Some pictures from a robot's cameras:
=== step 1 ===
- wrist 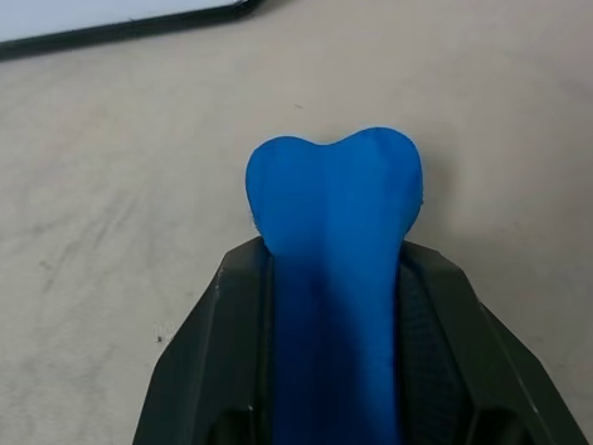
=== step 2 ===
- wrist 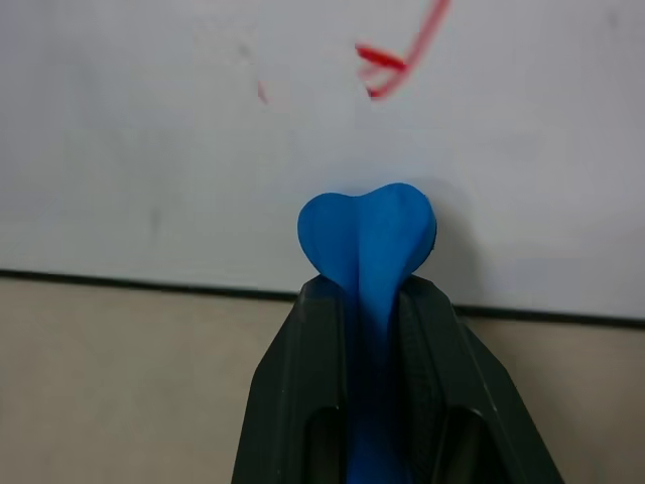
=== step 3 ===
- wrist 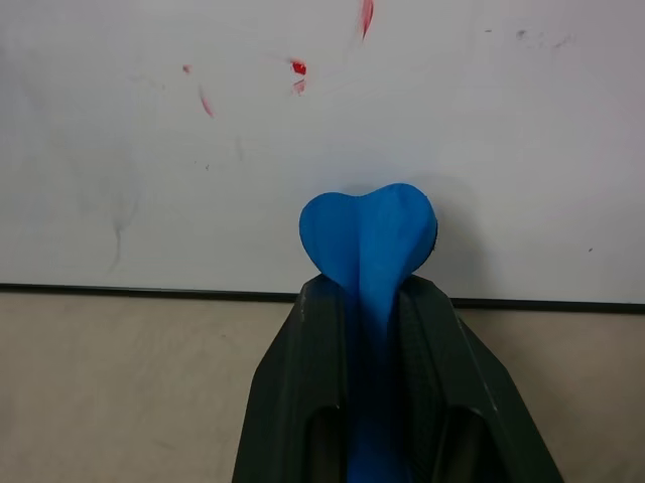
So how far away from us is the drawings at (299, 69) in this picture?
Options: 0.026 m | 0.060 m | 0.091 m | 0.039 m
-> 0.091 m
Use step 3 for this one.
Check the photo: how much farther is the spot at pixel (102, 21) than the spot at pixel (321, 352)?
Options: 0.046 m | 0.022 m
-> 0.022 m
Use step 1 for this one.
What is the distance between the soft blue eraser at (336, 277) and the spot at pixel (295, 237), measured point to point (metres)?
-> 0.010 m.
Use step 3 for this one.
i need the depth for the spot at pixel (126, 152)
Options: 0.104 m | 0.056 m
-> 0.104 m
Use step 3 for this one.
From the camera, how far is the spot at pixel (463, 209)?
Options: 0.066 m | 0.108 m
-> 0.108 m
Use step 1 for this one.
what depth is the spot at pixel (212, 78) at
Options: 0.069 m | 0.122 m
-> 0.122 m
